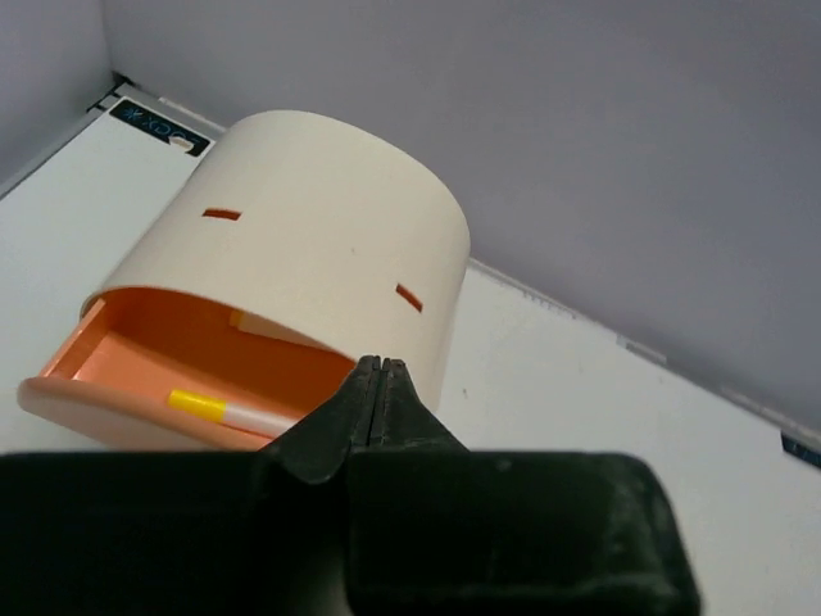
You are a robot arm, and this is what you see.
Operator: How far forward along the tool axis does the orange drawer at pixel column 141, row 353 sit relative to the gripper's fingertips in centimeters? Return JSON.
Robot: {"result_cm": 8.1}
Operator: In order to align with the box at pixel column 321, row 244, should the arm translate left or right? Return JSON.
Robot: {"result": "left"}
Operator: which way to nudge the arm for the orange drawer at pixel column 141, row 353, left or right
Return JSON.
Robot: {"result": "left"}
